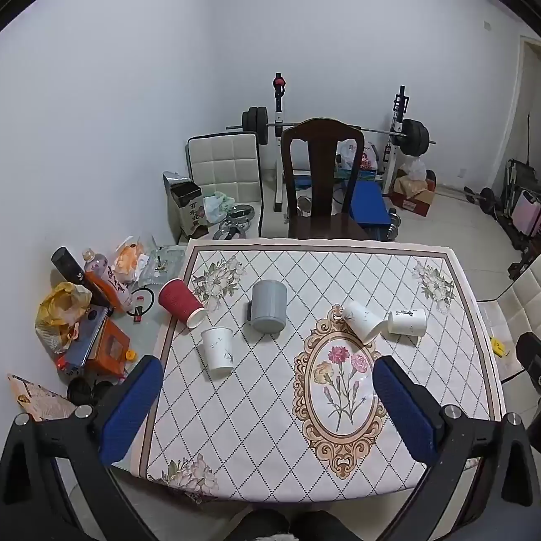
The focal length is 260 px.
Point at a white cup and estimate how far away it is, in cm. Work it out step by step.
Location: (217, 348)
Endpoints: (216, 327), (217, 370)
Span in the image = sqrt((217 - 216)^2 + (370 - 327)^2) = 43 px
Actual span ≈ 9.3 cm
Distance from the camera = focal length * actual span / span in the image = 260 * 9.3 / 43 = 56.2 cm
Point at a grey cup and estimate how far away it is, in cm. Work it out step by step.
Location: (269, 307)
Endpoints: (267, 333), (268, 279)
Span in the image = sqrt((268 - 267)^2 + (333 - 279)^2) = 54 px
Actual span ≈ 12.4 cm
Distance from the camera = focal length * actual span / span in the image = 260 * 12.4 / 54 = 59.7 cm
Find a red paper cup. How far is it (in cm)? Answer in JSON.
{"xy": [180, 303], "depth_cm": 58.7}
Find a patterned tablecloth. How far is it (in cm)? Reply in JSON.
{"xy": [264, 416], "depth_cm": 47.7}
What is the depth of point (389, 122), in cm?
181.2
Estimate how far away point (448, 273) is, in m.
0.673
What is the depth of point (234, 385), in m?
0.525
